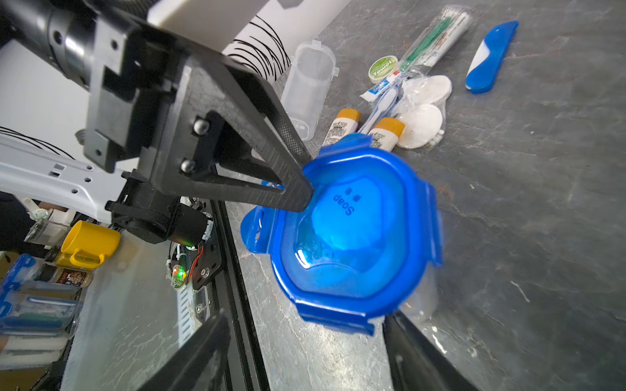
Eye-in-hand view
- the green sachet along-axis offset from the fingertips: 11 in
- gap fingertips the toothpaste tube: 12 in
- pre-approach gripper alignment for the round tin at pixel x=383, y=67: Right 5 in, up 4 in
- lateral correction for the blue lid: Right
- forward TCP travel left to the blue lid: 1 in
- Wrist image vertical direction from the gripper axis for the blue toothbrush: Up
